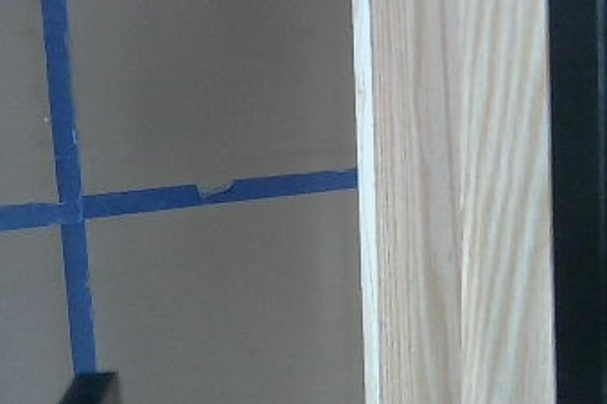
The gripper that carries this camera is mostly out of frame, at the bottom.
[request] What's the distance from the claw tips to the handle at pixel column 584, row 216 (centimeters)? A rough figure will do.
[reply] Approximately 5 centimeters
